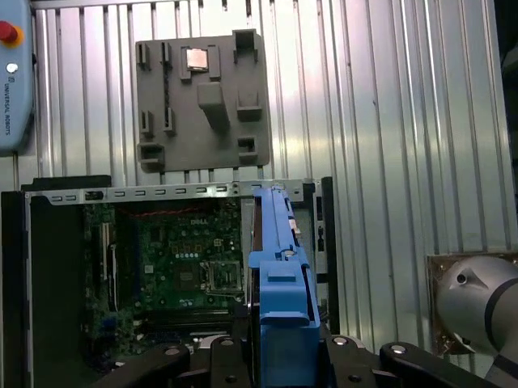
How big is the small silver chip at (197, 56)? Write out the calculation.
Actual size: about 3.6 cm
Edges: (197, 48), (197, 70)
Size in the image = 70 - 48 = 22 px
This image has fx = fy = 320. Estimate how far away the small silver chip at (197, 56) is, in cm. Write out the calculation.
Depth = focal length * actual size / size in the image = 320 * 3.6 / 22 = 52.4 cm
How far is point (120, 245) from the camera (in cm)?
43.8
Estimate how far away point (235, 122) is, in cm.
52.0
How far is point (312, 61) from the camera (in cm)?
53.6
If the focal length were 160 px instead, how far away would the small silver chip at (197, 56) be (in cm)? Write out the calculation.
Depth = focal length * actual size / size in the image = 160 * 3.6 / 22 = 26.2 cm
